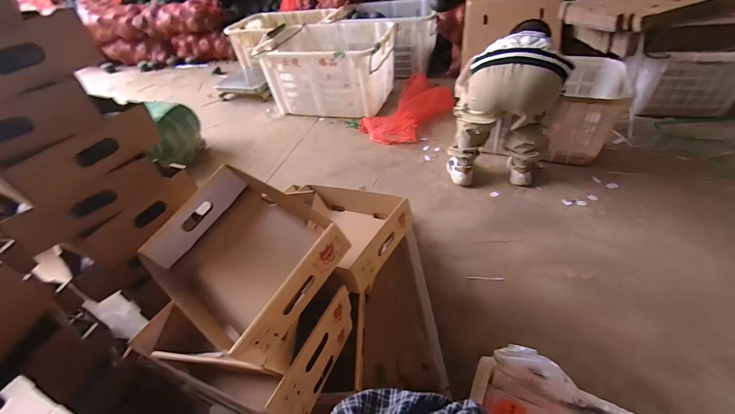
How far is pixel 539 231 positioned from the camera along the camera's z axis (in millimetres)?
1039

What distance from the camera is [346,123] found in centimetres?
167.8

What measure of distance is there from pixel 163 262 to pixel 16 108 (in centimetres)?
31.6

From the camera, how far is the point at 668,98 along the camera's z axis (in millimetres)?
1380

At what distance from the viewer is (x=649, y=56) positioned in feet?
4.22

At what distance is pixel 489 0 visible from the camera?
154.6 centimetres

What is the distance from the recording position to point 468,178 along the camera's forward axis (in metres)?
1.23

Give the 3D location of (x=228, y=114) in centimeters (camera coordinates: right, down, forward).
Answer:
(-81.6, -54.0, 192.4)

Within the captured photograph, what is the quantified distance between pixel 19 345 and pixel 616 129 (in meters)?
1.87

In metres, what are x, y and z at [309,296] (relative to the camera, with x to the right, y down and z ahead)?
(-0.087, 0.133, 0.490)

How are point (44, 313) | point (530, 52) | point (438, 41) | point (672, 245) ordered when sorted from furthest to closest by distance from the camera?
point (438, 41), point (672, 245), point (530, 52), point (44, 313)

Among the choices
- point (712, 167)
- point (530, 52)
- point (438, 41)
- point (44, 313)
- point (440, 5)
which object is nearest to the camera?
point (44, 313)

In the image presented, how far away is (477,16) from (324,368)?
167.1 cm

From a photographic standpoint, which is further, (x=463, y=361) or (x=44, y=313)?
(x=463, y=361)

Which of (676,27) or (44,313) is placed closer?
(44,313)

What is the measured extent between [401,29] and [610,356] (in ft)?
5.51

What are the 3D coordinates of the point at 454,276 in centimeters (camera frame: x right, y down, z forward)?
(26.0, 21.0, 98.9)

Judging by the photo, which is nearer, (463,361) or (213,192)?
(213,192)

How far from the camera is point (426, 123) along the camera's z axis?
162.2cm

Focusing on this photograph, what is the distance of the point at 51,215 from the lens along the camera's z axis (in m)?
0.59

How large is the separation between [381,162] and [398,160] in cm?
7.7

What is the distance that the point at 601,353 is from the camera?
749 millimetres

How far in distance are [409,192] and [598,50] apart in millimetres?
1010
